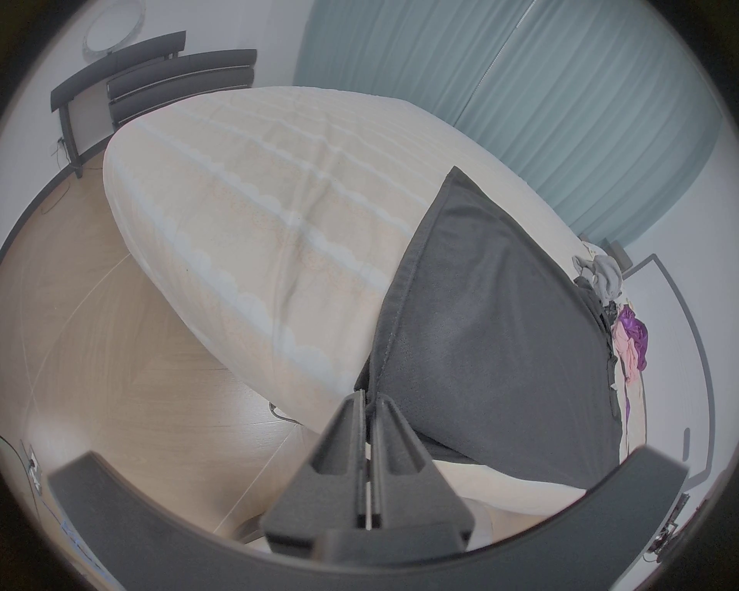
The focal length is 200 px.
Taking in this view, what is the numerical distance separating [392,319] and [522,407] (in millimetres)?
146

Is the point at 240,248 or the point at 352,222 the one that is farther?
the point at 352,222

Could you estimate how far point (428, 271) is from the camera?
175 millimetres

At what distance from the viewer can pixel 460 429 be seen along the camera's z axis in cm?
11.4

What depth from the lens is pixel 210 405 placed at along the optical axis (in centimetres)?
37.0

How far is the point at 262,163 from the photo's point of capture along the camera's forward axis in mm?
178

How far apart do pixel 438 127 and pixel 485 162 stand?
26.1 centimetres

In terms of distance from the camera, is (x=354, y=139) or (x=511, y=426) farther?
(x=354, y=139)

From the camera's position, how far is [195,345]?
419 millimetres

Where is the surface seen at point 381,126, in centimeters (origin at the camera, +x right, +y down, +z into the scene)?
(2.8, -38.3, 36.8)

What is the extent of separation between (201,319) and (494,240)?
34.3 centimetres

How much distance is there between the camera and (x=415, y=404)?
0.114m

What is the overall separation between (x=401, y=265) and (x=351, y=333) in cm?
7.6

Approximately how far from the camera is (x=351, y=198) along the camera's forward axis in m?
0.195

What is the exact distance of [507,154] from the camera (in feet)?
3.499

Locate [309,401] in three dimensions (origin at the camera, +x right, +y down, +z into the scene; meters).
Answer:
(-0.039, 0.069, 0.119)

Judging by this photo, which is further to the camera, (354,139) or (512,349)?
(354,139)

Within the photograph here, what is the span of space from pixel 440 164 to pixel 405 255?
320 mm

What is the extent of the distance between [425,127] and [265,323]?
0.759 m

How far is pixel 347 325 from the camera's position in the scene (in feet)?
0.429

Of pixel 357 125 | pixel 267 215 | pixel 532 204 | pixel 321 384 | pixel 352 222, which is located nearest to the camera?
pixel 321 384

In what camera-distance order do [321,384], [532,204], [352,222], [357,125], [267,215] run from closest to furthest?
[321,384] → [267,215] → [352,222] → [357,125] → [532,204]

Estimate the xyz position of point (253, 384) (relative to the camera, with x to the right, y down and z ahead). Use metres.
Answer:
(-0.095, 0.073, 0.144)
